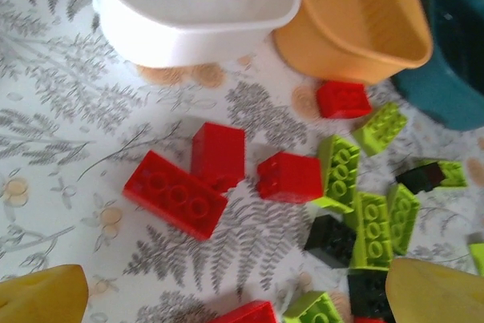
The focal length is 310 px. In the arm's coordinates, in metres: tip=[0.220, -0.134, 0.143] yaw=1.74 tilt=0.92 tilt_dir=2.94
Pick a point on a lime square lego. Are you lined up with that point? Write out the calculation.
Lime square lego: pixel (313, 322)
Where the gripper would land if lowered vertically: (151, 285)
Offset right in the picture ≈ 0.109 m
Offset up in the picture ≈ -0.026 m
Picture right, in the arm's axes = (cos(yaw), sin(yaw)) = (cos(1.74), sin(1.74)) = (-0.168, 0.986)
Picture up, in the arm's axes = (-sin(yaw), cos(yaw)) = (-0.986, -0.168)
Move = offset right × picture right + offset up × picture up = 0.109 × (-0.168, 0.986) + (-0.026) × (-0.986, -0.168) = (0.007, 0.112) m
New position = tip + move = (0.220, -0.134) + (0.007, 0.112) = (0.227, -0.022) m
Distance to move = √(0.007² + 0.112²) = 0.112 m
Lined up (within 0.02 m)? 0.112 ≥ 0.02, so no
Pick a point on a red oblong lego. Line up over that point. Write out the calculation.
Red oblong lego: pixel (159, 186)
Where the gripper would land if lowered vertically: (151, 285)
Offset right in the picture ≈ -0.004 m
Offset up in the picture ≈ 0.061 m
Picture right, in the arm's axes = (cos(yaw), sin(yaw)) = (cos(1.74), sin(1.74)) = (-0.168, 0.986)
Picture up, in the arm's axes = (-sin(yaw), cos(yaw)) = (-0.986, -0.168)
Move = offset right × picture right + offset up × picture up = -0.004 × (-0.168, 0.986) + 0.061 × (-0.986, -0.168) = (-0.059, -0.014) m
New position = tip + move = (0.220, -0.134) + (-0.059, -0.014) = (0.161, -0.148) m
Distance to move = √((-0.059)² + (-0.014)²) = 0.061 m
Lined up to begin with (within 0.02 m)? 0.061 ≥ 0.02, so no
